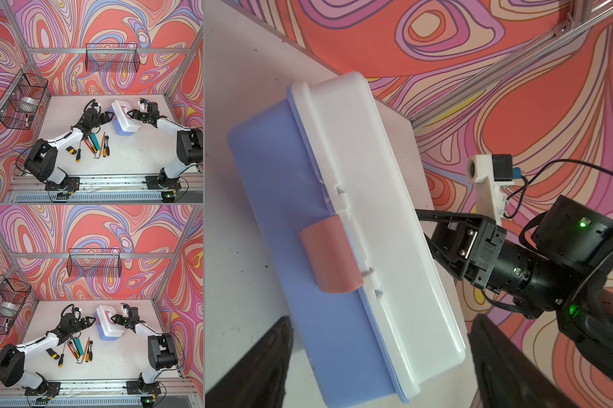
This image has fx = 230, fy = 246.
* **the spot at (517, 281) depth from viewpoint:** 27.6 centimetres
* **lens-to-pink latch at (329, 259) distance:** 15.3 centimetres
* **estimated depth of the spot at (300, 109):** 15.8 centimetres
